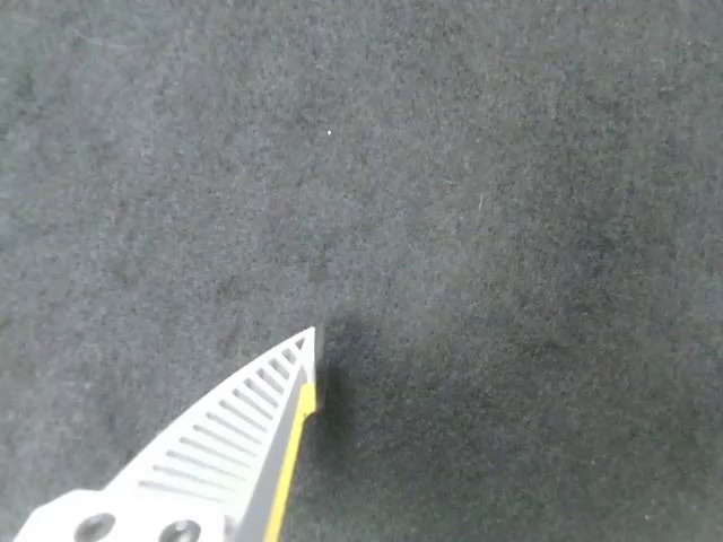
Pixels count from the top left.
From where this photo was taken, how far away is point [580, 122]? Reply in plain English. The distance between the lens and point [580, 122] is 14.3 cm.
Estimate the camera's range to point [120, 130]. Reply in plain English. By my estimate, point [120, 130] is 13.4 cm from the camera.
I need the actual distance from point [645, 41] to point [120, 130], not the on-screen one. Reply in plain English. Point [645, 41] and point [120, 130] are 14.7 cm apart.
Quick one: depth of point [257, 234]? Reply in plain English. Along the camera's viewing axis, point [257, 234] is 13.5 cm out.
Please report the distance between the lens and point [264, 496]. Reply in plain English. The distance from the camera to point [264, 496] is 8.3 cm.
